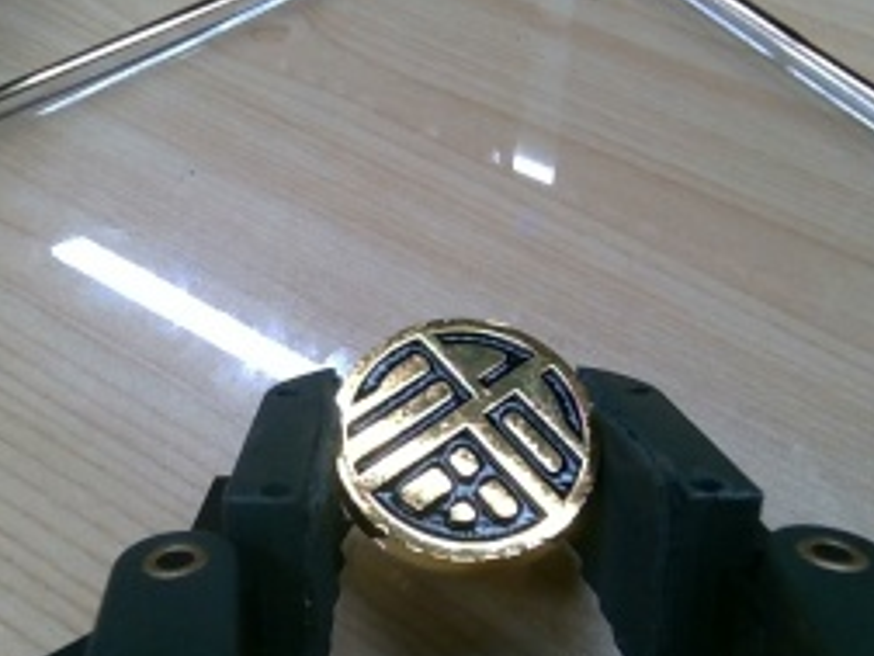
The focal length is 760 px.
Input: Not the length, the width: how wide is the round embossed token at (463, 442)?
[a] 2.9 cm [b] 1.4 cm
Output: a
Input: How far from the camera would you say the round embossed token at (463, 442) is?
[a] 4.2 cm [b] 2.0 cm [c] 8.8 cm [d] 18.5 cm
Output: c
